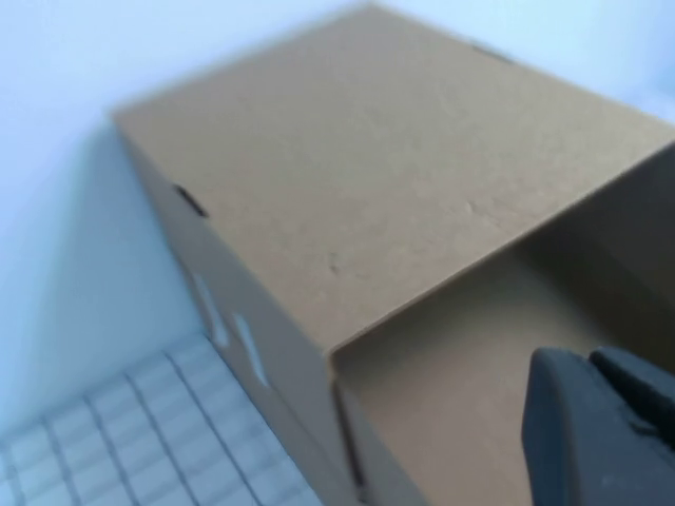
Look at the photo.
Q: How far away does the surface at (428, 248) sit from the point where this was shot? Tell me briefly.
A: Roughly 35.7 centimeters.
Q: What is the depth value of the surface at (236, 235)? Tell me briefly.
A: Estimated at 39.2 centimeters.
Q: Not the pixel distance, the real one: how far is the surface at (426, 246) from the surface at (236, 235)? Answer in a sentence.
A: I'd say 11.7 centimeters.
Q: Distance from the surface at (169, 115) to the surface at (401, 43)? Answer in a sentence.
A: That's roughly 20.2 centimeters.
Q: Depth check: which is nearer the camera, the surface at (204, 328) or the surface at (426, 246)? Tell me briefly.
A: Closer: the surface at (426, 246)
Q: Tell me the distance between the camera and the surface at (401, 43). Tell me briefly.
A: Close to 54.1 centimeters.
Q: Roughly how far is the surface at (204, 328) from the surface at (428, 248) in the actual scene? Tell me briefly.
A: About 41.0 centimeters, straight-line.
